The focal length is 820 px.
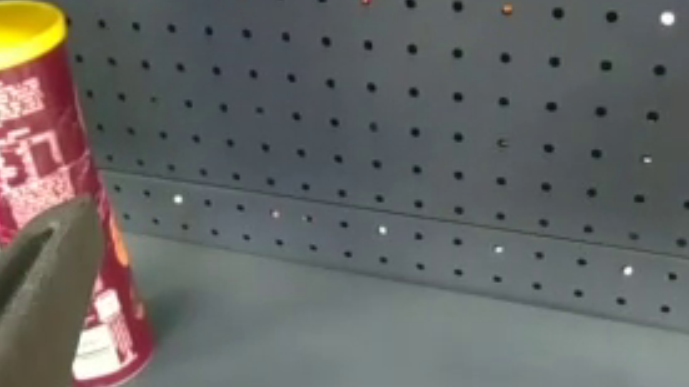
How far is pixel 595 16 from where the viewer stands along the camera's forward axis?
392 mm

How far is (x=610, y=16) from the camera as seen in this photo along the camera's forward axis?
15.48 inches

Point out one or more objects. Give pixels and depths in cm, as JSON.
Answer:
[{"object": "pegboard", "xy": [425, 6], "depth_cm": 42.2}]

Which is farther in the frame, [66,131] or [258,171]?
[258,171]

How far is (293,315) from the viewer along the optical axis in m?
0.50

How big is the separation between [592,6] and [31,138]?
264 mm

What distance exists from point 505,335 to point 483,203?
0.255 feet

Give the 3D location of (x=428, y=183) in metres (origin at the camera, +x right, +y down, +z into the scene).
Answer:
(0.048, -0.004, 0.476)

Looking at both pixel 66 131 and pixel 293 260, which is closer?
pixel 66 131

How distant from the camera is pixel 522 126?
0.43 metres

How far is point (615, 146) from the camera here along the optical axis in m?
0.42

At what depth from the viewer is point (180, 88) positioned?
507mm

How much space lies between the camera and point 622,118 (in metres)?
0.41

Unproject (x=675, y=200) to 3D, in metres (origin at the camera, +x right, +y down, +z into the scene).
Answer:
(0.171, 0.005, 0.425)

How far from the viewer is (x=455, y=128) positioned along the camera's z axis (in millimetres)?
450

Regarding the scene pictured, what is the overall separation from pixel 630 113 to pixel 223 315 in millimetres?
262

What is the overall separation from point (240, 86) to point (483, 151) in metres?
0.15
